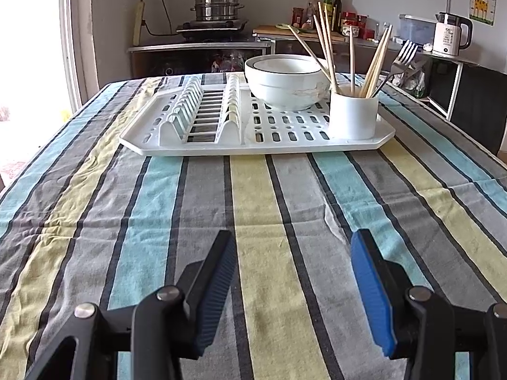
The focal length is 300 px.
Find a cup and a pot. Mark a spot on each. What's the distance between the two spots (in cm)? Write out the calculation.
Cup: at (350, 115), depth ~ 38.2 cm
Pot: at (218, 3), depth ~ 131.5 cm
Gap in the image plane ~ 87.0 cm
Depth gap = 131.5 - 38.2 = 93.3 cm
Distance = sqrt(gap in the image plane**2 + depth gap**2) = sqrt(87.0**2 + 93.3**2) = 127.6 cm
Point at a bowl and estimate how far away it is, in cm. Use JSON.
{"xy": [287, 81], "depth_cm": 43.0}
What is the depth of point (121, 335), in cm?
6.0
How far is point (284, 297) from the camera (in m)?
0.193
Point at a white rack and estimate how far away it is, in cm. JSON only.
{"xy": [194, 119], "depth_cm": 44.0}
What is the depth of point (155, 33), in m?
1.483
